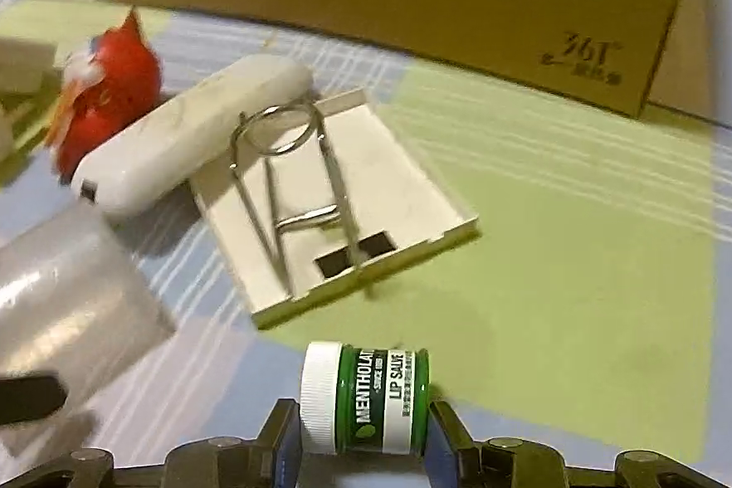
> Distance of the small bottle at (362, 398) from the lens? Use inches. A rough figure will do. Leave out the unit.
5
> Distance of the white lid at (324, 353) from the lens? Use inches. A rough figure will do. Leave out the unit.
6
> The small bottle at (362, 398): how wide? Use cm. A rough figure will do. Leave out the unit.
3
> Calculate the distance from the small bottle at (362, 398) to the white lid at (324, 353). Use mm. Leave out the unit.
14
